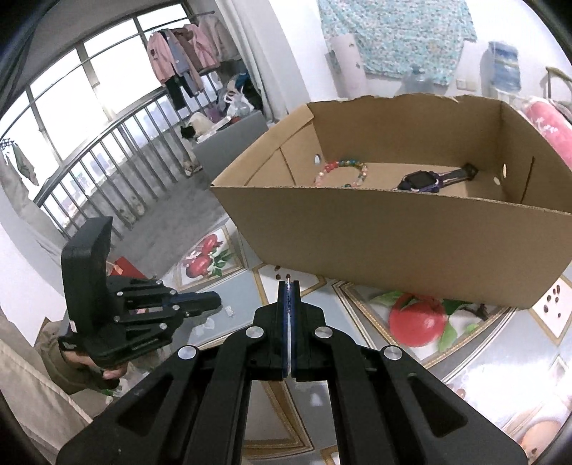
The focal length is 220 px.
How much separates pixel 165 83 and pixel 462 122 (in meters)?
2.310

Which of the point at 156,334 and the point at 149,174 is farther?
the point at 149,174

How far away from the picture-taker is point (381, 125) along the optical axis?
247 millimetres

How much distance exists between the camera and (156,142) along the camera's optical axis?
5.950 feet

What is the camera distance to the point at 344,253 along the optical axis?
0.498 ft

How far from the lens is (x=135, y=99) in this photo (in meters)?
1.467

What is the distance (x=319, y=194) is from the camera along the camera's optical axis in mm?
116

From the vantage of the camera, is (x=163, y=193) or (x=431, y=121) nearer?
(x=431, y=121)

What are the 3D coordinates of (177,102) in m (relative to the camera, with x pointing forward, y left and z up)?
(1.669, 1.134, 1.310)

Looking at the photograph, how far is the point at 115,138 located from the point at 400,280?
2414mm

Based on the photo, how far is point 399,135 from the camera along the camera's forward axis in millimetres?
244

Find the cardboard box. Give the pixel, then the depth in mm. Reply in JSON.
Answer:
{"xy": [393, 243], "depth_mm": 119}

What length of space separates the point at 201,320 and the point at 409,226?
21.8 cm

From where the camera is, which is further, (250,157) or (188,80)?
(188,80)

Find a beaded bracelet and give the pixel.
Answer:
(341, 172)

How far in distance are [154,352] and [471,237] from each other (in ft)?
0.744

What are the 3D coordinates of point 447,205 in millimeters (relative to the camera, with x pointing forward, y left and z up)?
(81, -70, 13)

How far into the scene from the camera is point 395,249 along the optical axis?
0.401 feet

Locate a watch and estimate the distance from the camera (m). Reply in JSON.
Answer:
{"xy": [429, 181], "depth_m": 0.207}

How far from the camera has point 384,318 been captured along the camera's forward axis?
0.497 feet
